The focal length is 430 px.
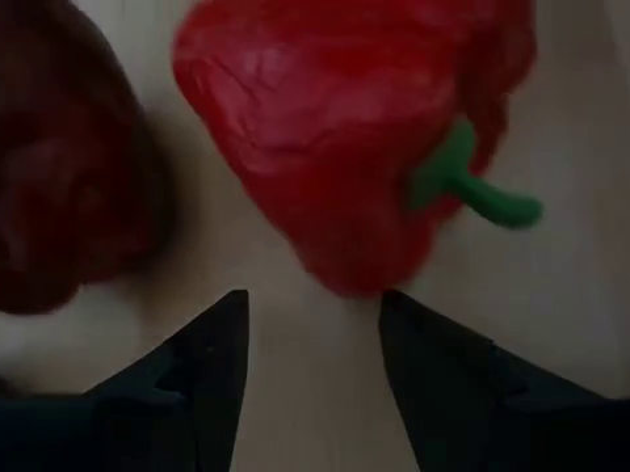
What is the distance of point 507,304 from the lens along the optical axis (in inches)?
4.48

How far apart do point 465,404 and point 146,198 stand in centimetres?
8.6

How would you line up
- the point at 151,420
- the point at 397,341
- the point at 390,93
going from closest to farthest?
the point at 151,420 < the point at 390,93 < the point at 397,341

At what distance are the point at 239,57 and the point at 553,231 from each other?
0.298 ft

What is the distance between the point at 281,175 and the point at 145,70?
0.110 metres

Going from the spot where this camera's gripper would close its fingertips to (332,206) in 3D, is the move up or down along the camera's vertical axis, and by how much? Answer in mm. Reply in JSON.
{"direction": "up", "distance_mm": 25}

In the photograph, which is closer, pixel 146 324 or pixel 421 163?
pixel 421 163

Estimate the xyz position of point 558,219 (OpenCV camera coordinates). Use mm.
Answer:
(64, -4, 116)

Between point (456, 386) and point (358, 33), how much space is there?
6.2 centimetres

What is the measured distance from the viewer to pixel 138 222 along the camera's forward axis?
0.107 m

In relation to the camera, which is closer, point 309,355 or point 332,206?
point 332,206

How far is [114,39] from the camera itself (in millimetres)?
161

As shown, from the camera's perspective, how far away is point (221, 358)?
7.3cm

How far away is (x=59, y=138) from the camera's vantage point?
0.286ft

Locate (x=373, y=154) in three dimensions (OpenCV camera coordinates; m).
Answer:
(0.010, -0.014, 0.073)

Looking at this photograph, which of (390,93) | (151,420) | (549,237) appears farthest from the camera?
(549,237)

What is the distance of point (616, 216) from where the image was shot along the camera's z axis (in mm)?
114

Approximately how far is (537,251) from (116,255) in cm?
11.0

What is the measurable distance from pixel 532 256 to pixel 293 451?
0.082 meters

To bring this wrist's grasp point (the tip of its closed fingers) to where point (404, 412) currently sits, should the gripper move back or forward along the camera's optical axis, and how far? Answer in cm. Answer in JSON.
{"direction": "back", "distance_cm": 1.8}

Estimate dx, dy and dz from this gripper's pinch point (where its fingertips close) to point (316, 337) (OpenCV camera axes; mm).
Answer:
(-1, 9, 11)

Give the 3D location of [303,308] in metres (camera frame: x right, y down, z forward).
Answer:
(-0.004, 0.021, 0.123)

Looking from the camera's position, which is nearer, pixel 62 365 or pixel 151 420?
pixel 151 420

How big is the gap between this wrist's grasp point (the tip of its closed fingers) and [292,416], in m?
0.032

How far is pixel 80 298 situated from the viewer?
0.452 ft

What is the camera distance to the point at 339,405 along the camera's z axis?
0.378ft

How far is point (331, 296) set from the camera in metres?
0.122
